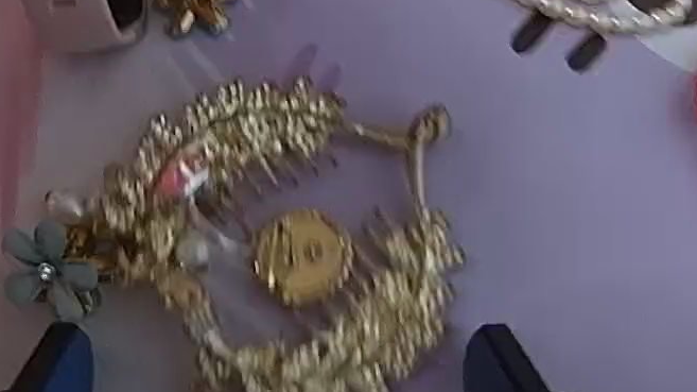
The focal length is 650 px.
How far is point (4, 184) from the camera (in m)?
0.137
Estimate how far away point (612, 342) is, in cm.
12.4
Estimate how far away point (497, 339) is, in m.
0.104
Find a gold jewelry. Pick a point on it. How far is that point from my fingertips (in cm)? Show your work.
Where the fingertips would meet: pixel (284, 341), depth: about 12.9 cm
Gold jewelry: pixel (277, 249), depth: about 13.0 cm
Forward = object depth - fingertip depth = 13.0 - 12.9 = 0.1 cm
Right of the fingertips: about -0.1 cm
Down from the fingertips: about -1.9 cm
Distance = sqrt(forward^2 + right^2 + down^2) = sqrt(0.1^2 + (-0.1)^2 + (-1.9)^2) = 1.9 cm
